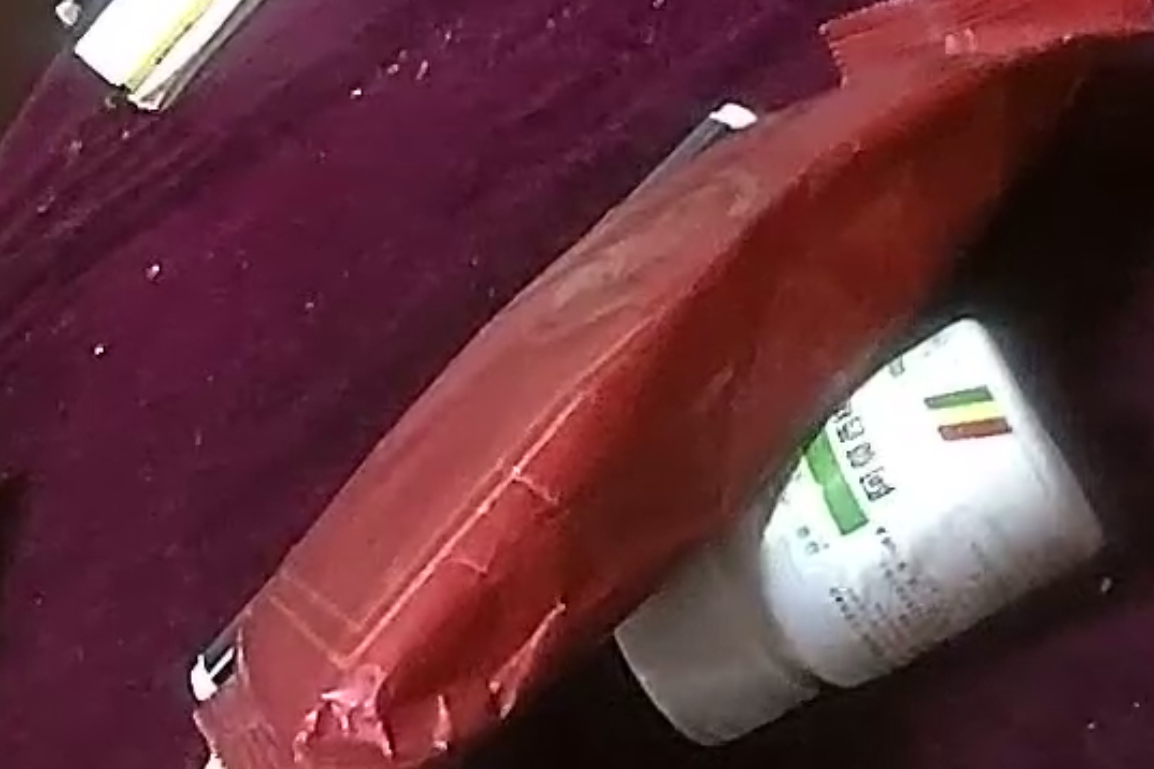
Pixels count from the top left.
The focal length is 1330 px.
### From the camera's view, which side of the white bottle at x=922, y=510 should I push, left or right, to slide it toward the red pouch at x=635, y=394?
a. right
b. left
a

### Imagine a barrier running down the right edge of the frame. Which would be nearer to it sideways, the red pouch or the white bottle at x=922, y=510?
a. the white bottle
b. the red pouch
a

